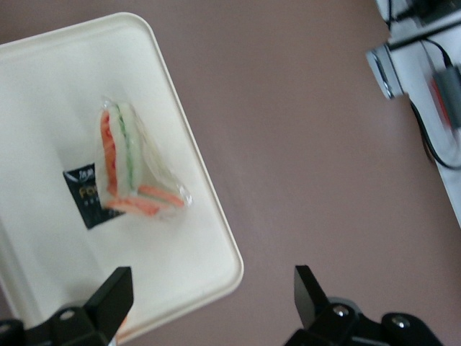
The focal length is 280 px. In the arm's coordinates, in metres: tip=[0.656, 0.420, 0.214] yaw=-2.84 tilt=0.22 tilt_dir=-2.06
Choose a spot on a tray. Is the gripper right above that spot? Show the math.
Tray: pixel (42, 94)
Where the gripper would land: (202, 218)
Gap right in the picture: about -0.191 m
Gap up in the picture: about 0.157 m
Picture right, in the arm's axes = (cos(yaw), sin(yaw)) = (cos(-2.84), sin(-2.84)) = (-0.955, -0.297)
Picture up, in the arm's axes = (-sin(yaw), cos(yaw)) = (0.297, -0.955)
Move = gap right * picture right + gap up * picture up = -0.191 * (-0.955, -0.297) + 0.157 * (0.297, -0.955) = (0.229, -0.093) m
Goal = tip + move = (0.656, 0.420) + (0.229, -0.093) = (0.885, 0.327) m
Distance to move = sqrt(0.229^2 + (-0.093)^2) = 0.247 m
Lined up (within 0.02 m)? 0.247 >= 0.02, so no
